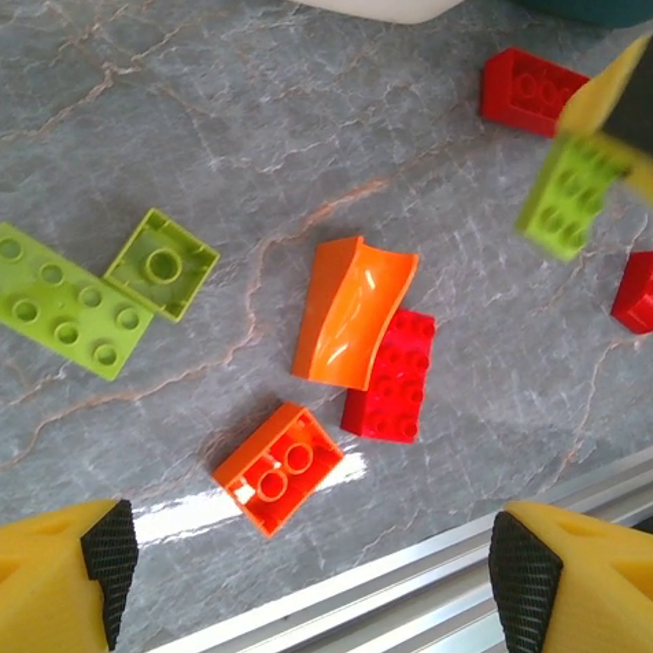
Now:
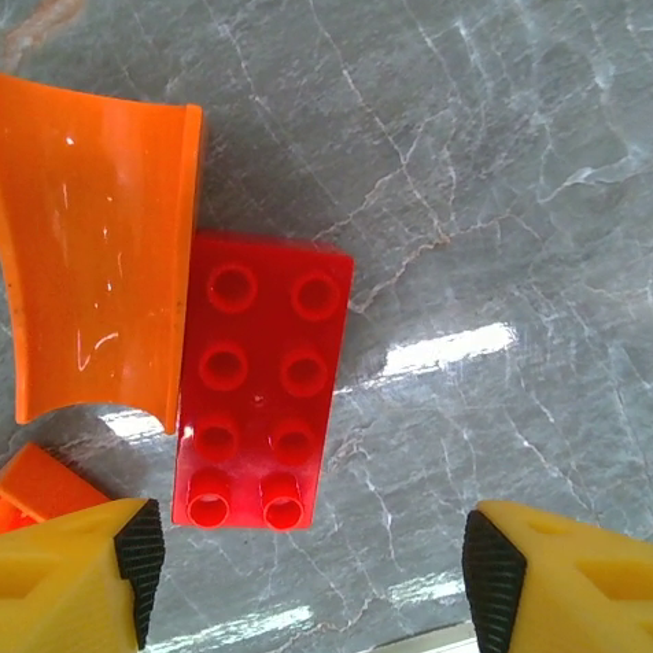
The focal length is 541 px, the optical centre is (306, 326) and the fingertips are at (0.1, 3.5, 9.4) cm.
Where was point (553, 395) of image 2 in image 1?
[492, 395]
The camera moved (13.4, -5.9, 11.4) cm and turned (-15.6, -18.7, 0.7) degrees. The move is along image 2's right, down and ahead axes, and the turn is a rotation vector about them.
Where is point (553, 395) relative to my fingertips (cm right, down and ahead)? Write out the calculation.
In image 1: (492, 395)
Lens distortion: small
With the camera's turn undone = (492, 395) rotated by (15.6, 18.7, -0.7) degrees = (726, 240)
Disparity in x = 726 - 553 = 173 px
Pixels from centre = 726 - 306 = 420 px
Depth = (focal length * move right - pixels from centre * move ahead) / disparity = (541 * 13.4 - 420 * 11.4) / 173 = (7249.4 - 4788) / 173 = 2461.4 / 173 = 14.2 cm
Right of the camera = (x - centre x) * depth / focal length = (553 - 306) * 14.2 / 541 = 6.5 cm
Down from the camera = (y - centre y) * depth / focal length = (395 - 326) * 14.2 / 541 = 1.8 cm
Offset = (right, down, depth) - fingertips = (6.5, 1.8, 14.2) - (0.1, 3.5, 9.4) = (6.4, -1.7, 4.8) cm
Between the fingers? no
